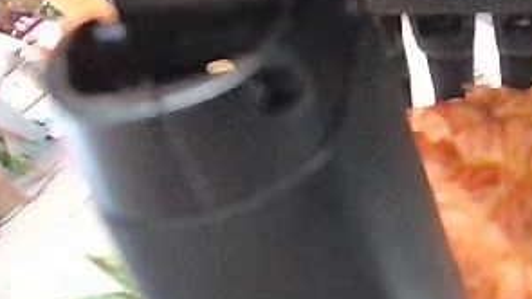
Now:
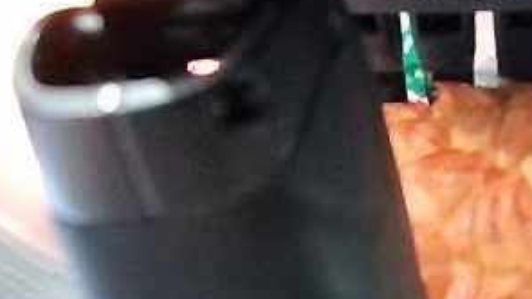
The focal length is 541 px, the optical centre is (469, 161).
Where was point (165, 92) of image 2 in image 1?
moved
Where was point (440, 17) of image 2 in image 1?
on the gripper
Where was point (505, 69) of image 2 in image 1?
on the gripper
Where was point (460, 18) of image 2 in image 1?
on the gripper
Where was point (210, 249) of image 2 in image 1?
on the gripper
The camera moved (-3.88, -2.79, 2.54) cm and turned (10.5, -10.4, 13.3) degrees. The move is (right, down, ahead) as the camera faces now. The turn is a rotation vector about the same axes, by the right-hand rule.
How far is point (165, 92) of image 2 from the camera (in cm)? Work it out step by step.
Same point in image 1: it moved, so can't triangulate
Depth by eye ≈ 4.5 cm
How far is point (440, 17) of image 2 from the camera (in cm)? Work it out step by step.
Same point in image 1: it moves with the camera, so can't triangulate
Depth by eye ≈ 10.8 cm
